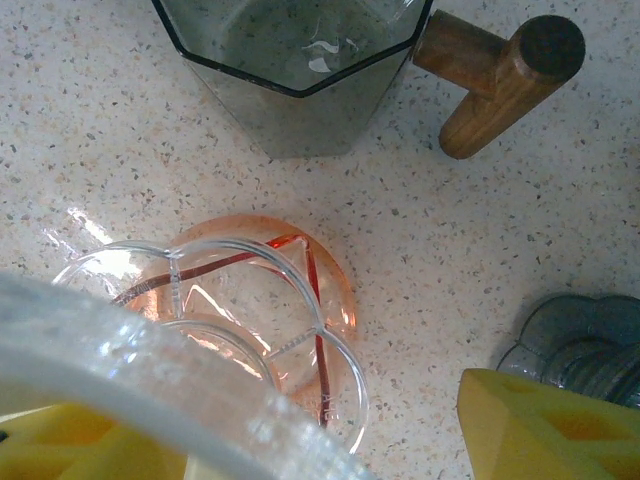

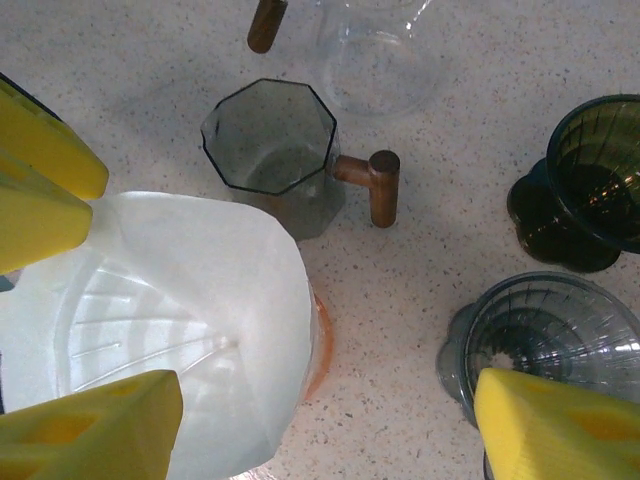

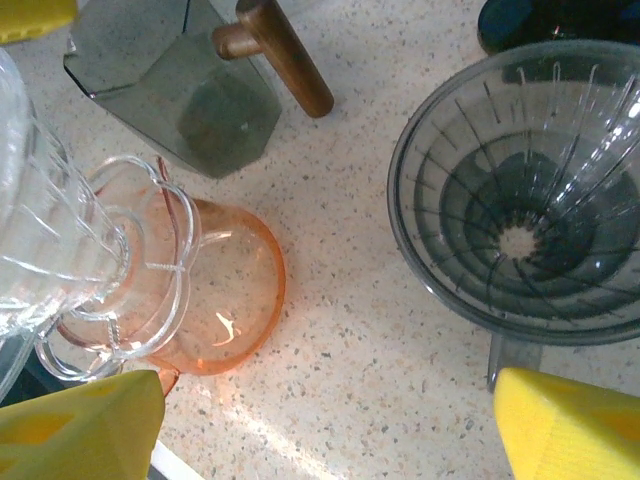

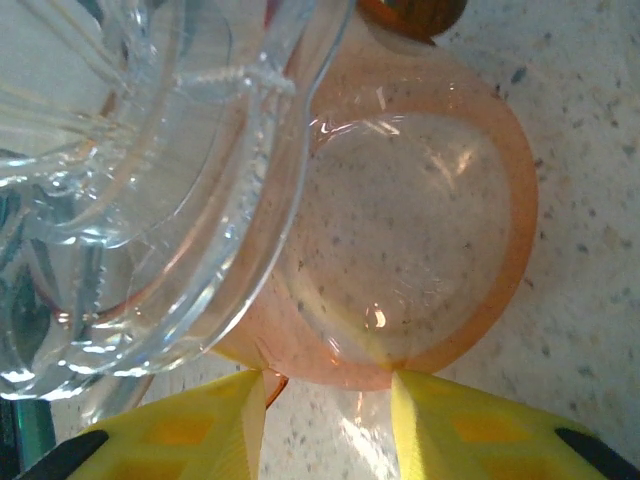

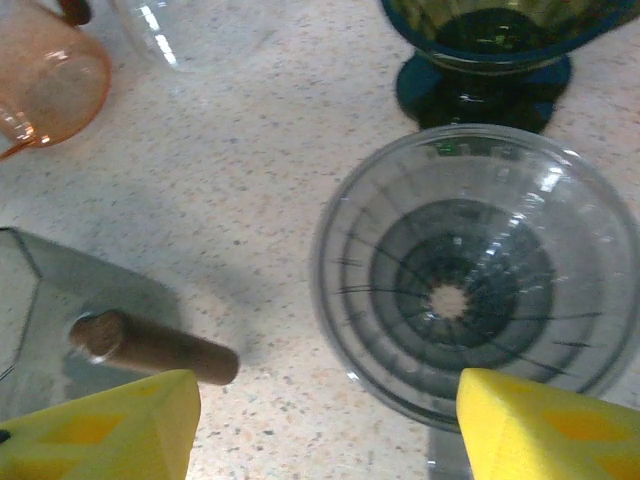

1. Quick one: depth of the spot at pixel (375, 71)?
Around 26 centimetres
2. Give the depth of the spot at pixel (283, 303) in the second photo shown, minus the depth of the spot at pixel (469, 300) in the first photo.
-6 centimetres
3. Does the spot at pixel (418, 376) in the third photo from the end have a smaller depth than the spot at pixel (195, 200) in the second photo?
No
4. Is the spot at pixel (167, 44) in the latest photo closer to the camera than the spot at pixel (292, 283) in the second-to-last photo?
No
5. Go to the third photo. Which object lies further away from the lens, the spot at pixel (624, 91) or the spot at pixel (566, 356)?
The spot at pixel (566, 356)
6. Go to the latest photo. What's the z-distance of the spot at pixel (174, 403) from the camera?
Around 8 centimetres
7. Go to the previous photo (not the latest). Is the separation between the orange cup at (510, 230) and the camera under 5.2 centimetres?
No
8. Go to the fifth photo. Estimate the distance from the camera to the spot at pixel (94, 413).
Around 7 centimetres
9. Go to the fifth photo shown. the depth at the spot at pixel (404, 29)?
Around 16 centimetres
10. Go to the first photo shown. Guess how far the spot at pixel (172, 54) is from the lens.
Around 19 centimetres
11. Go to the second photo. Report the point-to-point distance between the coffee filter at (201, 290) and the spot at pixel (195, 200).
Around 4 centimetres
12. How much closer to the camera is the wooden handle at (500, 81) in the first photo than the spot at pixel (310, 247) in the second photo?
21 centimetres
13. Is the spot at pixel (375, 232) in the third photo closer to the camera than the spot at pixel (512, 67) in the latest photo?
No
